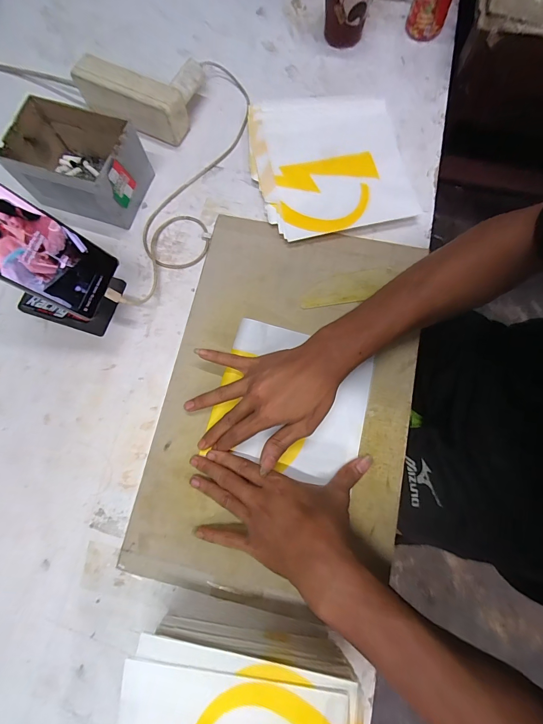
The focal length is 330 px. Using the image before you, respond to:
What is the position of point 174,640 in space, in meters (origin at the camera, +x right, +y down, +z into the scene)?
(-0.079, 0.225, 0.267)

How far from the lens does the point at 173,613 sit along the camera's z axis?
0.340 metres

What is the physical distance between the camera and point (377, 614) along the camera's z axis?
25.6 centimetres

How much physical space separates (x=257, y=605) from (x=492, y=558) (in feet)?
1.069

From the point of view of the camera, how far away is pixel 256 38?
0.544m

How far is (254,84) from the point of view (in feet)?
1.660

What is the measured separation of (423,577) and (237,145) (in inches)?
45.22

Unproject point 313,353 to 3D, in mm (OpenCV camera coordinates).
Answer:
(41, -8, 324)

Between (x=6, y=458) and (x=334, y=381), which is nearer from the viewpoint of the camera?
(x=334, y=381)

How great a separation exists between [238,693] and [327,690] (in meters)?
0.068

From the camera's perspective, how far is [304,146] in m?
0.459

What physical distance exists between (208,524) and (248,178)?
17.70 inches

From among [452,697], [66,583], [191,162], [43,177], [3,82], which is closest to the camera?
[452,697]

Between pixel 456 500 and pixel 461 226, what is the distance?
3.835ft

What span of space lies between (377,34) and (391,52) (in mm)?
50

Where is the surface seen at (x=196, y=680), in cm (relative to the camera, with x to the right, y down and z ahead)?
(-5.9, 24.8, 25.7)

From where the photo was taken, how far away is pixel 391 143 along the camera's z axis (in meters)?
0.459

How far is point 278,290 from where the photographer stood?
16.50 inches

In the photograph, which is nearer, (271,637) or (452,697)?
(452,697)

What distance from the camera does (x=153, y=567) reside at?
0.350 m

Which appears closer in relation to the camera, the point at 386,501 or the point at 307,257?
the point at 386,501

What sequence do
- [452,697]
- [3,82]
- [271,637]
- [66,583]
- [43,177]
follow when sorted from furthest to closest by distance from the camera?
[3,82] > [43,177] > [66,583] > [271,637] > [452,697]

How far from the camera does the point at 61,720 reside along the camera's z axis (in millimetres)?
321
